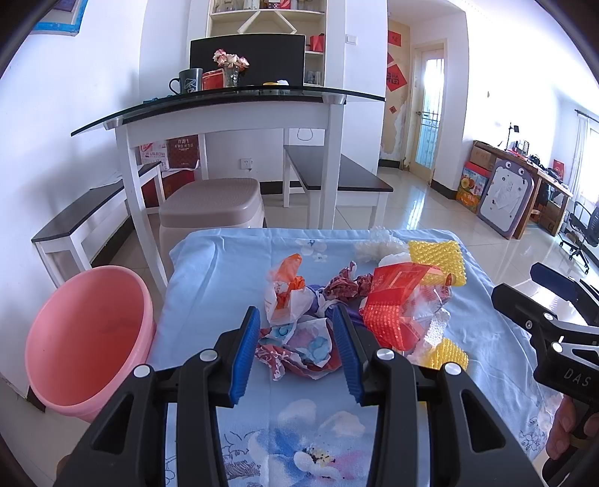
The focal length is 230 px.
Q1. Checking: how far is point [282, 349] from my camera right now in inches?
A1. 7.6 in.

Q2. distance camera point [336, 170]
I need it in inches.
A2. 24.7 in.

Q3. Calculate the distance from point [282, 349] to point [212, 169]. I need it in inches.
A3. 70.5 in.

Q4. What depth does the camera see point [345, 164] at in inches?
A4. 39.9 in.

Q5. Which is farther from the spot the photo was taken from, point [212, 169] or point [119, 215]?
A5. Point [212, 169].

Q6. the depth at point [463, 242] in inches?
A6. 56.0 in.

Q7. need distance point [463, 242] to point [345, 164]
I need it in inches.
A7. 45.5 in.

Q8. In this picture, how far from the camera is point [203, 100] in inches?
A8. 17.5 in.

